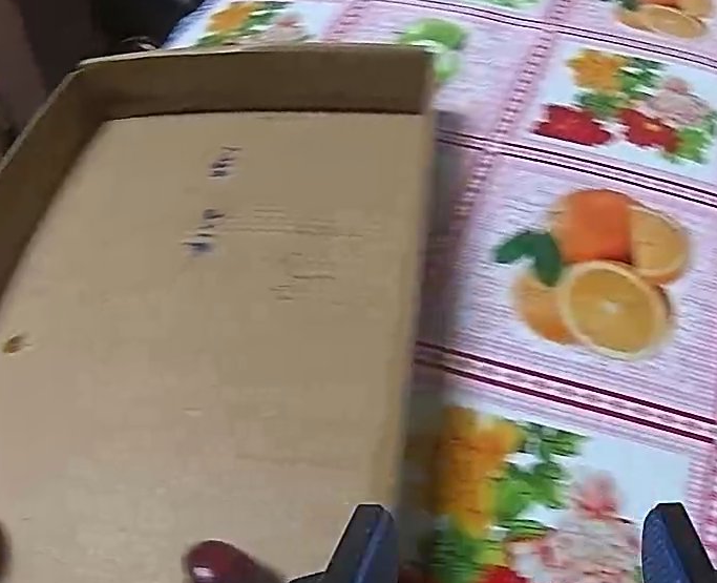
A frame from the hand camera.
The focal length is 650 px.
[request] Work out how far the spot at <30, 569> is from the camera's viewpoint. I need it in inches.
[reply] That's 8 inches.
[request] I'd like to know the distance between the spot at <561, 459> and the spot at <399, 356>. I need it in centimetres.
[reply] roughly 7 centimetres
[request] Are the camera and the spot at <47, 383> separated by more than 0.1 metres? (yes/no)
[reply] Yes.
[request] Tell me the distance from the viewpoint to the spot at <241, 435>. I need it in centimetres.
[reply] I'd estimate 22 centimetres.
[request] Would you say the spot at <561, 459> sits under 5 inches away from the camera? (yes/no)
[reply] No.
